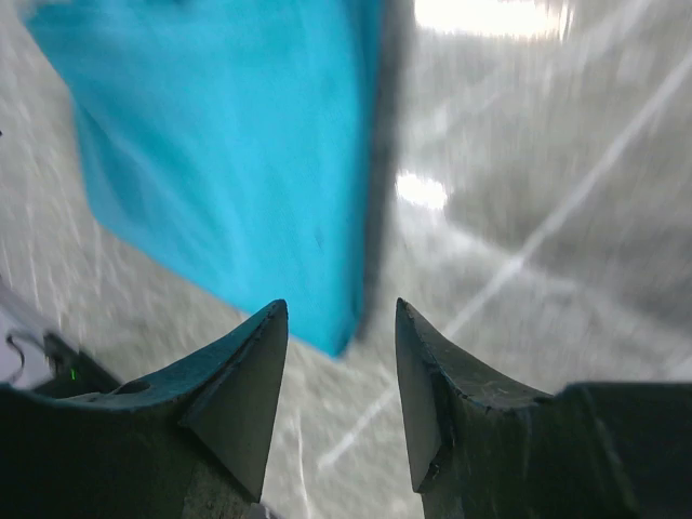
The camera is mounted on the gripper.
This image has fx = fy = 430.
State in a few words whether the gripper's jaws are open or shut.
Open
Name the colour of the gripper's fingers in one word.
Black
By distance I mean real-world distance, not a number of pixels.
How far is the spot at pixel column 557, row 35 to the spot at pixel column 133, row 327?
Around 42.0 cm, point to point.
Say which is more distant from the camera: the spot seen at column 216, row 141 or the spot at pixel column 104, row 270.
It would be the spot at pixel column 104, row 270.
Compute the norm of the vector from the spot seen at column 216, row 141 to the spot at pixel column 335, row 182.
About 8.2 cm.
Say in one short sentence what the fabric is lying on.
The fabric is lying on a grey, marble-like surface.
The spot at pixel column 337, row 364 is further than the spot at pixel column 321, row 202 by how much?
About 6.4 cm further away.
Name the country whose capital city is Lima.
Peru
